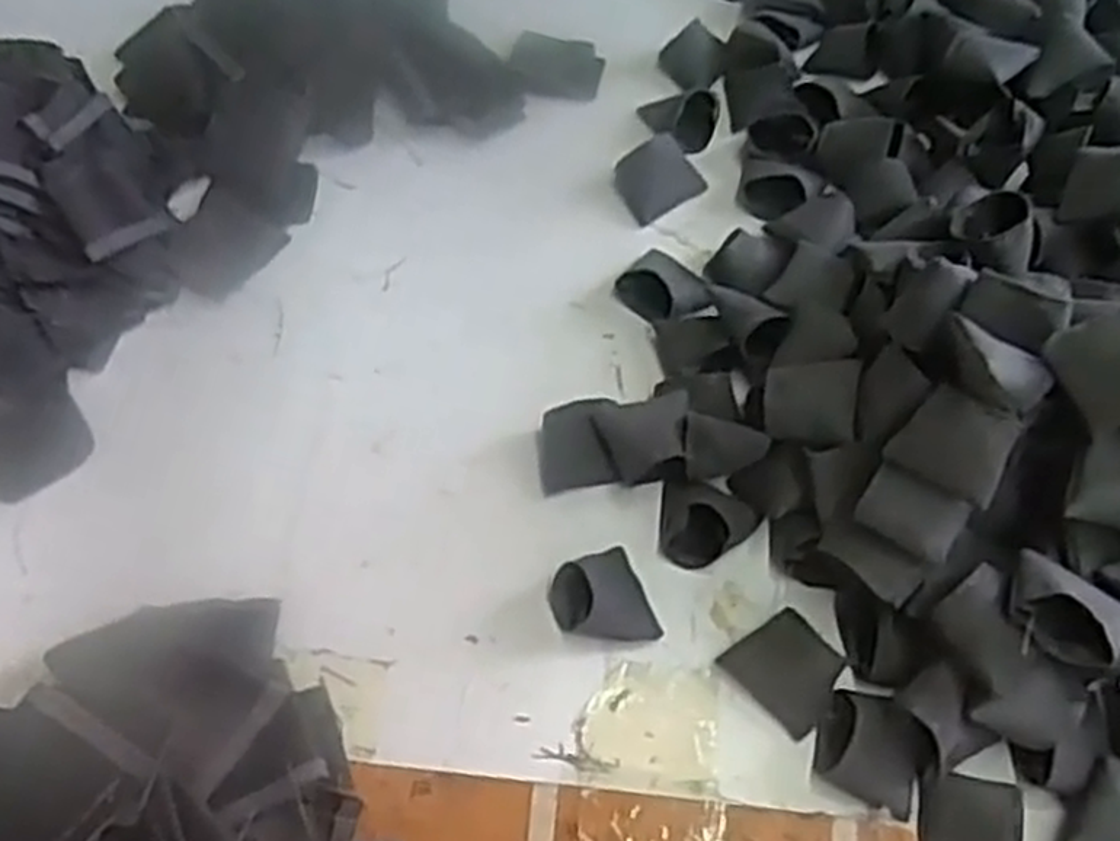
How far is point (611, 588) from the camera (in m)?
0.423
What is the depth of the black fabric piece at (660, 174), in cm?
57.0
